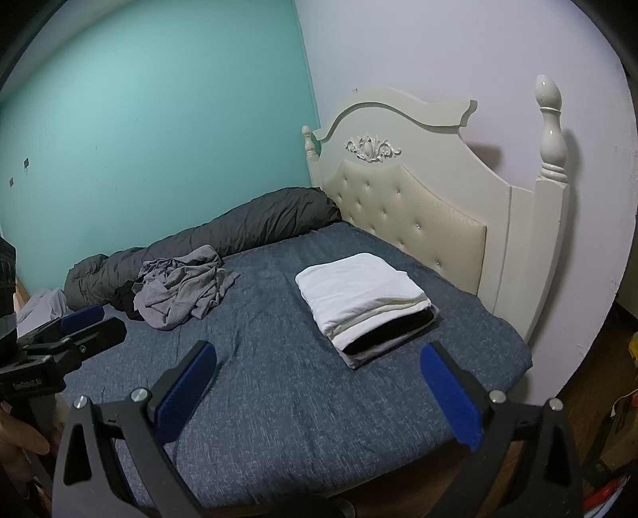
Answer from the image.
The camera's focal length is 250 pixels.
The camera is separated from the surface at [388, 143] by 72.2 cm.
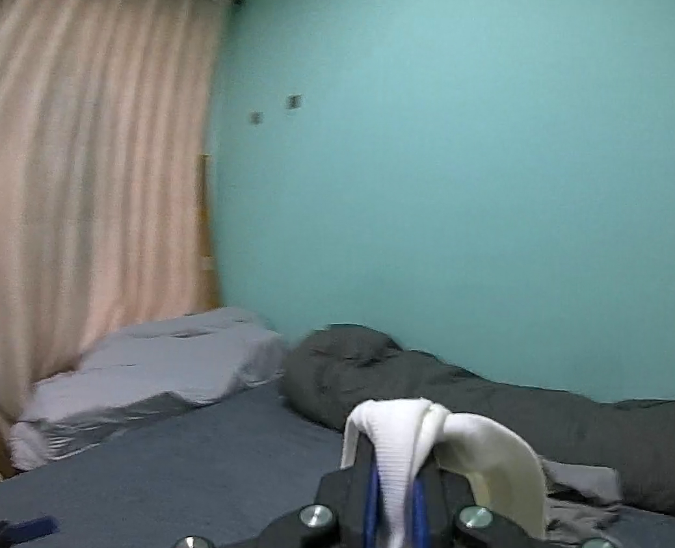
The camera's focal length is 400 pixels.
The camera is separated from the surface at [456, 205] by 132.0 cm.
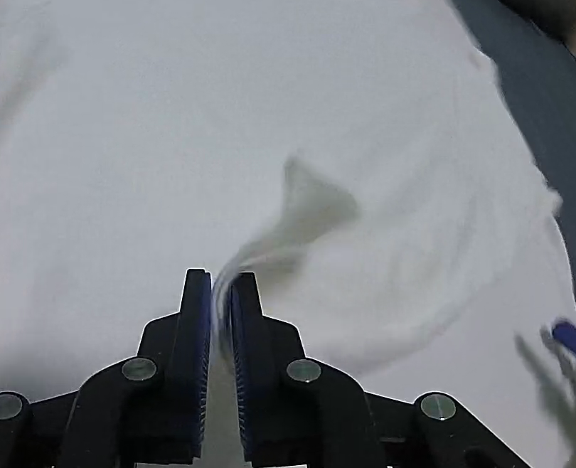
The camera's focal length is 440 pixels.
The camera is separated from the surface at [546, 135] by 57.4 cm.
